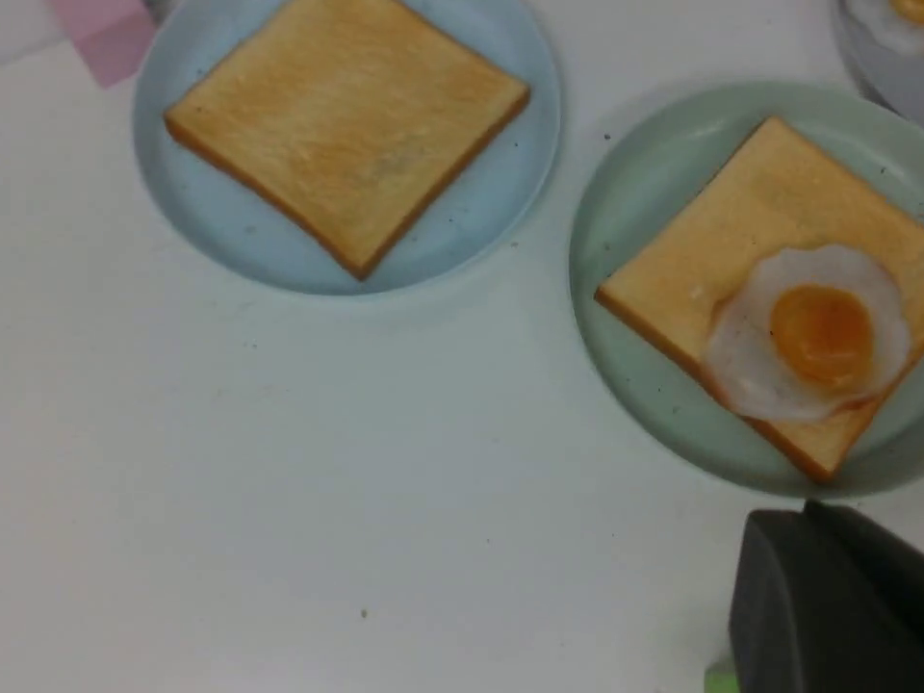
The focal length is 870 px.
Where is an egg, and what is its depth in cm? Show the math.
Pixel: (809, 333)
Opposite edges: (704, 374), (900, 295)
Span in pixels = √((900 - 704)² + (374 - 295)²) = 211 px
Physical span ≈ 8.6 cm
Distance = focal length × physical span / span in pixels = 870 × 8.6 / 211 = 35.5 cm
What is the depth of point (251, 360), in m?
0.359
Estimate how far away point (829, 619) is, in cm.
8.5
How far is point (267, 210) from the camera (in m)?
0.379
